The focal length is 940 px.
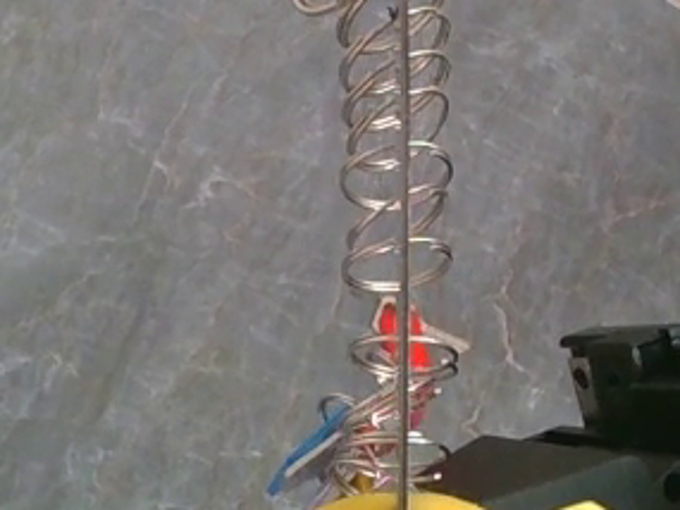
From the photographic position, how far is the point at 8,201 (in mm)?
499

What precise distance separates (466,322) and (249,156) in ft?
0.51

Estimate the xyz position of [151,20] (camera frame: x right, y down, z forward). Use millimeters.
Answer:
(-116, -145, 577)

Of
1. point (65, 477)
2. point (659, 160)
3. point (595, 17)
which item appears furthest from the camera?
point (595, 17)

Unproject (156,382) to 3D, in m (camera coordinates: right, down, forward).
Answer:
(-0.089, 0.061, 0.467)

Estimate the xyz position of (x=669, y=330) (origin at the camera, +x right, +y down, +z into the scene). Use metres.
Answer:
(0.077, 0.017, 0.216)

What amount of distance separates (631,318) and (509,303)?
75 millimetres

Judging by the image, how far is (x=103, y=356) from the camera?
469 millimetres

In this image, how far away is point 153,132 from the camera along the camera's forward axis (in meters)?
0.54

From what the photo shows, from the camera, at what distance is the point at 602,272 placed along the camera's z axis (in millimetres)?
550

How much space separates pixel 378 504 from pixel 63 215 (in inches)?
17.35

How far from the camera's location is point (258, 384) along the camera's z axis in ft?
1.56

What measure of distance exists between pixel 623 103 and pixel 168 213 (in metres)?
0.32

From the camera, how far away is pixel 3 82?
1.754ft

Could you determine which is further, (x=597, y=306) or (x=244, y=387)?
(x=597, y=306)

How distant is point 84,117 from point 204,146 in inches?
2.69

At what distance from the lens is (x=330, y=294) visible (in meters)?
0.51

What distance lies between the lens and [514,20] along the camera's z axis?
64.0 centimetres

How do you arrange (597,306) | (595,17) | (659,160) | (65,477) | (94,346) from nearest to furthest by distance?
1. (65,477)
2. (94,346)
3. (597,306)
4. (659,160)
5. (595,17)

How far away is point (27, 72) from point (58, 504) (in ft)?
0.81

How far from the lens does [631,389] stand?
0.22m

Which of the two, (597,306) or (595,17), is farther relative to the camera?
(595,17)
